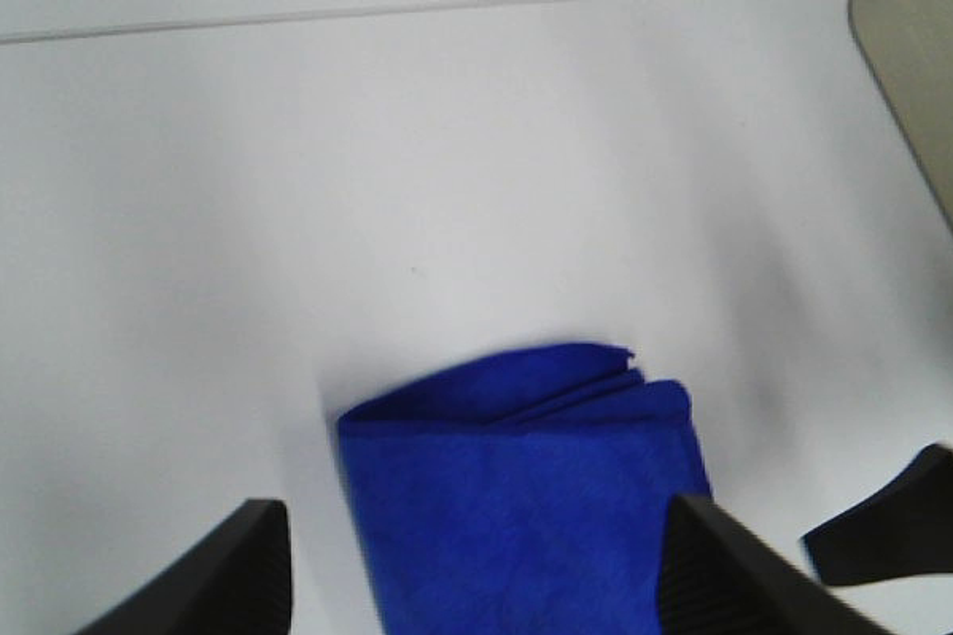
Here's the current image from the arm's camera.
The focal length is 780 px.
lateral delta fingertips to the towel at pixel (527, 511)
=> Maybe 2.5 cm right.
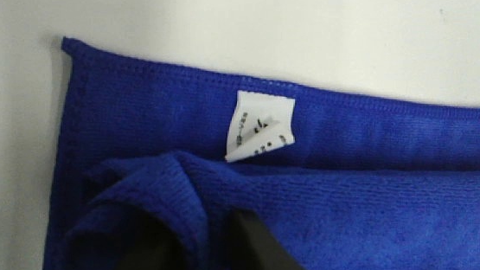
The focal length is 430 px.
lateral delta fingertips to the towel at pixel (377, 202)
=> Maybe 6.0 cm right.
